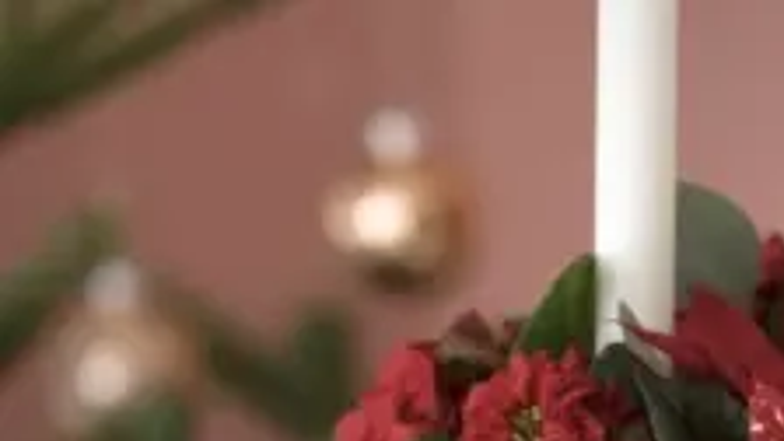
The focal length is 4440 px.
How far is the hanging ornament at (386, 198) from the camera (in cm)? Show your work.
Endpoints: (390, 106), (390, 290)
Real size ≈ 7.2 cm
Size in pixels = 290 − 106 = 184 px
Distance = focal length × real size ÷ size in pixels = 4440 × 7.2 ÷ 184 = 173.7 cm
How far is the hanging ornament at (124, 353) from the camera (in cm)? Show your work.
Endpoints: (50, 407), (194, 342)
Real size ≈ 5.9 cm
Size in pixels = √((194 − 50)² + (407 − 342)²) = 158 px
Distance = focal length × real size ÷ size in pixels = 4440 × 5.9 ÷ 158 = 165.8 cm
